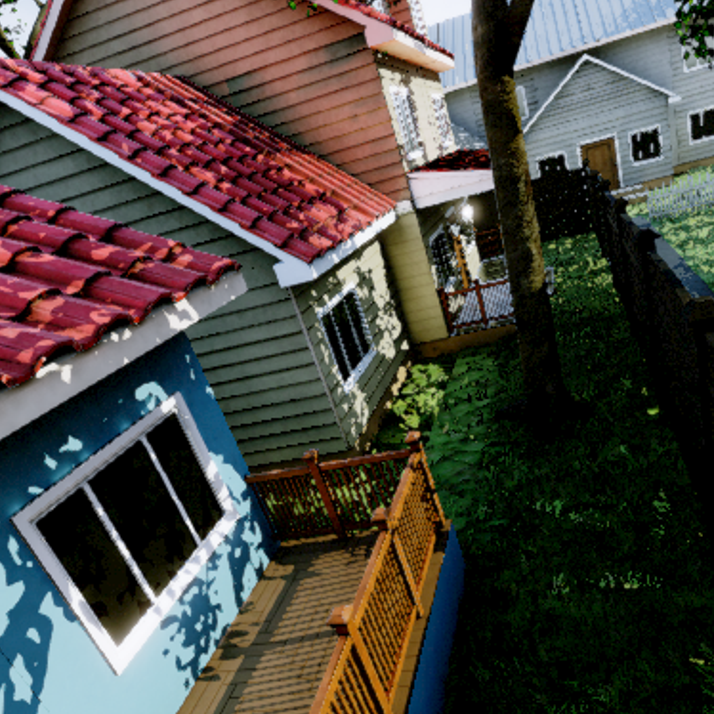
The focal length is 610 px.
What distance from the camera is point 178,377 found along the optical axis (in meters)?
5.98

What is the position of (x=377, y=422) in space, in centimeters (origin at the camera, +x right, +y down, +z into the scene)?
(40, 123, 1111)

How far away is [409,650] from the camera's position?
461 cm

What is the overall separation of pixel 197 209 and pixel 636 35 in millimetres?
26844

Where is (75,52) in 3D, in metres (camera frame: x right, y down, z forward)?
(-5.41, -5.88, 14.10)

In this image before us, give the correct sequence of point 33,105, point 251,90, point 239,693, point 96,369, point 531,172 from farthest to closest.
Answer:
1. point 531,172
2. point 251,90
3. point 33,105
4. point 239,693
5. point 96,369

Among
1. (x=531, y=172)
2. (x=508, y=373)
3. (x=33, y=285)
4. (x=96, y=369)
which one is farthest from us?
(x=531, y=172)

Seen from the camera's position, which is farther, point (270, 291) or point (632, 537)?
point (270, 291)

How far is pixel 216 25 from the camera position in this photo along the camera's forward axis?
43.0 feet

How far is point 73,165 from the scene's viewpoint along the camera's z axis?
9.33 metres

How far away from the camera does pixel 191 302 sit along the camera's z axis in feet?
17.6

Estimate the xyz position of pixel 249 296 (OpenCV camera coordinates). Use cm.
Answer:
(-147, -79, 928)

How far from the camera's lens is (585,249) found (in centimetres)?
1968

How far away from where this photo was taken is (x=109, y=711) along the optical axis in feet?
14.2

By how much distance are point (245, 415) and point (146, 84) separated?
6.16 metres

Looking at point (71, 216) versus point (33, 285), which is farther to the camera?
point (71, 216)

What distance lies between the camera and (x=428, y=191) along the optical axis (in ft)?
42.7

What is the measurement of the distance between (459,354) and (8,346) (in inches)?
420

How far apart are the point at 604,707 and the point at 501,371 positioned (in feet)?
25.7

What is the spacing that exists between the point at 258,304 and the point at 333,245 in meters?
1.37

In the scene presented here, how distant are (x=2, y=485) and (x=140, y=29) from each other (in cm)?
1187

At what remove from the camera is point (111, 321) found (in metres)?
4.34

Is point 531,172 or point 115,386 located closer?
point 115,386
